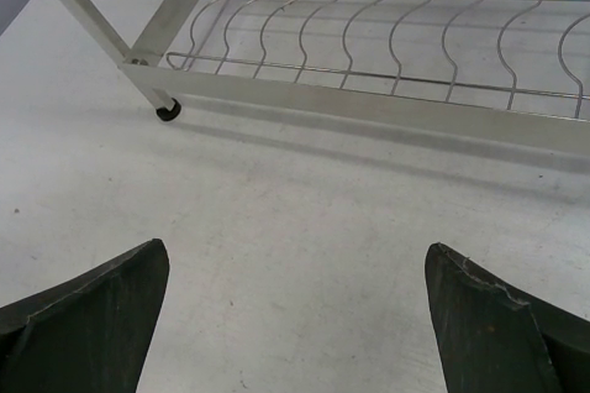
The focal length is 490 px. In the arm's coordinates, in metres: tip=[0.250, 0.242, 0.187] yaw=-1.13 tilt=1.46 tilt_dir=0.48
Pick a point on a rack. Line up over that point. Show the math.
Rack: at (480, 17)
Going straight down, the gripper lands at: (398, 375)
Offset right in the image ≈ 0.093 m
Offset up in the image ≈ 0.275 m
Image right, in the arm's axes = (cos(yaw), sin(yaw)) = (cos(-1.13), sin(-1.13)) = (0.427, -0.904)
Image up, in the arm's axes = (-sin(yaw), cos(yaw)) = (0.904, 0.427)
Move = offset right × image right + offset up × image up = 0.093 × (0.427, -0.904) + 0.275 × (0.904, 0.427) = (0.288, 0.033) m
Target = tip + move = (0.250, 0.242) + (0.288, 0.033) = (0.538, 0.275) m
Distance to move = √(0.288² + 0.033²) = 0.290 m
Lined up before the move (within 0.02 m)? 0.290 ≥ 0.02, so no
